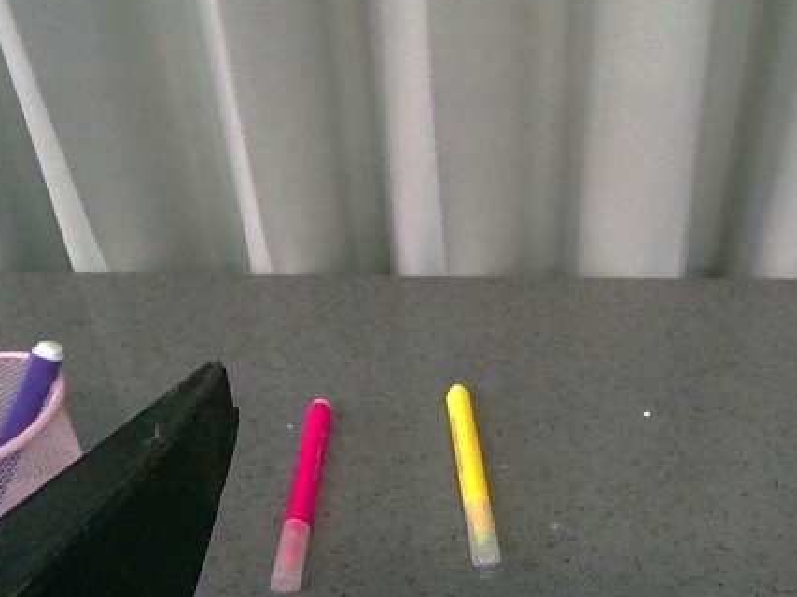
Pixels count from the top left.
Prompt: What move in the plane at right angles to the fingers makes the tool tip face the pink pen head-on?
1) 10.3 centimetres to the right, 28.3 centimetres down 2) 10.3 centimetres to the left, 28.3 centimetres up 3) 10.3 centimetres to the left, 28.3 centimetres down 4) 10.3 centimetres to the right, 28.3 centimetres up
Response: 3

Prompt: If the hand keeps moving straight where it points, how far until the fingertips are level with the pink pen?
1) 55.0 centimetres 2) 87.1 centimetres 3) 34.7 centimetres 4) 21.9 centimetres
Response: 4

